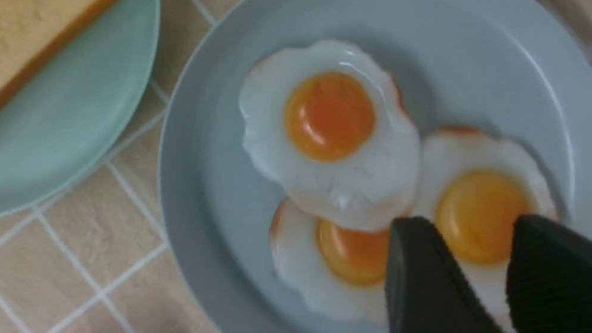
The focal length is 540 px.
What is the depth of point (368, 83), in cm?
23.3
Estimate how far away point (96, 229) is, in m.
0.25
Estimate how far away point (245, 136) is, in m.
0.24
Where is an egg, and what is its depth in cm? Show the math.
Position in the image: (330, 132)
Endpoints: (258, 64), (412, 201)
Apparent span = √((412 − 258)² + (201 − 64)²) = 206 px
Actual span ≈ 9.0 cm
Distance = focal length × actual span ÷ apparent span = 540 × 9.0 ÷ 206 = 23.6 cm
